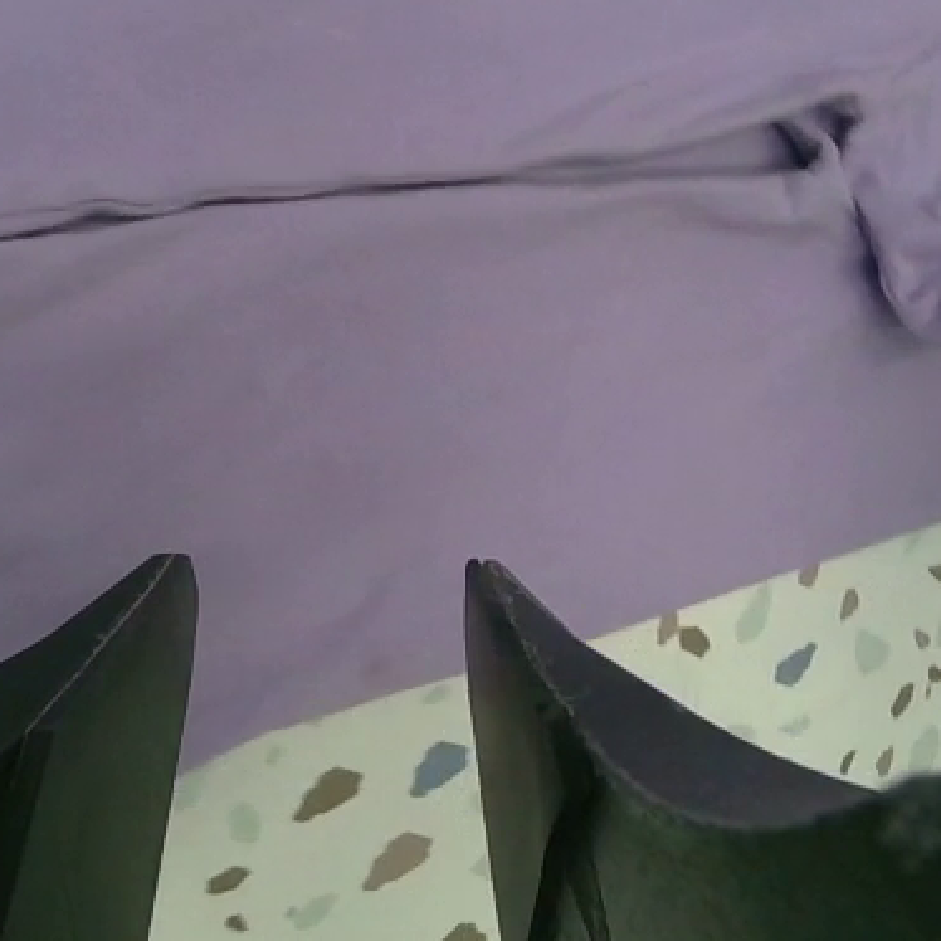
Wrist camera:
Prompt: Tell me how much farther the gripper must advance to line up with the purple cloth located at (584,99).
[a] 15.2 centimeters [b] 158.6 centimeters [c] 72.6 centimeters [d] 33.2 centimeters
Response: a

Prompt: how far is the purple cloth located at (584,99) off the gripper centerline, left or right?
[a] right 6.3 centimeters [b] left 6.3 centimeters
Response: a

